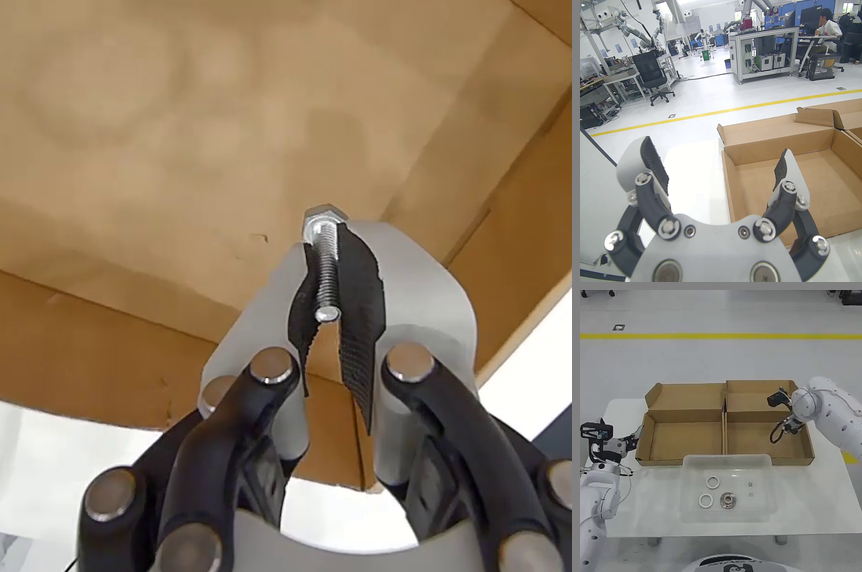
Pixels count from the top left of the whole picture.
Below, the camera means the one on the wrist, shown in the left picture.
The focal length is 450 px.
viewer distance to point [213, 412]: 0.084 m
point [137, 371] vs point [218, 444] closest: point [218, 444]
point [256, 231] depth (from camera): 0.207 m
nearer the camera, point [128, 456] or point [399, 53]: point [399, 53]
